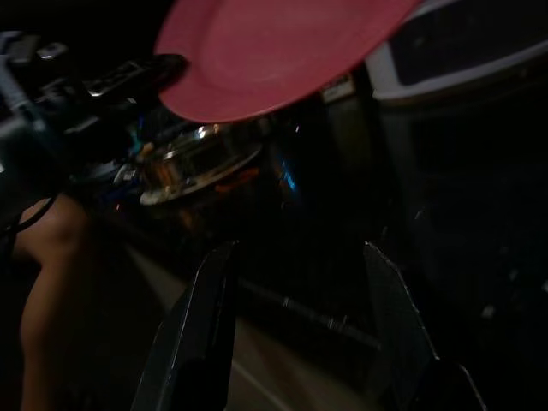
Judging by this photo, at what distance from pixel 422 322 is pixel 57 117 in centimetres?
24.4

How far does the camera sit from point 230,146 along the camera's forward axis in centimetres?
48.2

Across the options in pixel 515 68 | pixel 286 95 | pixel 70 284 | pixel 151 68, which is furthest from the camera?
pixel 70 284

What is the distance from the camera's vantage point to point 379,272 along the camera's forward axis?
9.6 cm

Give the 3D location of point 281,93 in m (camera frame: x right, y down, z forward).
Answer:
(0.003, -0.059, 0.198)

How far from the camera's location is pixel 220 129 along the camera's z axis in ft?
1.554

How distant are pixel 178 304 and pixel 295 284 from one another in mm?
122

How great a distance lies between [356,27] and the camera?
19.7 centimetres

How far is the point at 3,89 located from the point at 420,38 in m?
0.428

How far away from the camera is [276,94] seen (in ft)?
0.656

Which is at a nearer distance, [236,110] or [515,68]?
[236,110]

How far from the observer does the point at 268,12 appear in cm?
25.8

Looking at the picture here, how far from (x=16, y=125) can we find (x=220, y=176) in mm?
244

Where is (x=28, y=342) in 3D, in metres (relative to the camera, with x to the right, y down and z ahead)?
(-0.431, 0.255, 0.595)

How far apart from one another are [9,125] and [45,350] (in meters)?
0.563

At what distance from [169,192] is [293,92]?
1.012ft

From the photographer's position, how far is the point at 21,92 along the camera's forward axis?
221 mm

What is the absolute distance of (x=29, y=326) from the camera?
1.936 ft

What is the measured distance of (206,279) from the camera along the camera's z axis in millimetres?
85

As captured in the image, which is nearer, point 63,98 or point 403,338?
point 403,338

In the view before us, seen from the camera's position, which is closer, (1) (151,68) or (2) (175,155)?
(1) (151,68)

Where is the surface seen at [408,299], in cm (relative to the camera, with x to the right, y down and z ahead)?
(3.0, 2.3, 7.8)

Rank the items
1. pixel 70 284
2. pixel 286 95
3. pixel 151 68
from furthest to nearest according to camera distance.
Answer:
pixel 70 284 → pixel 151 68 → pixel 286 95
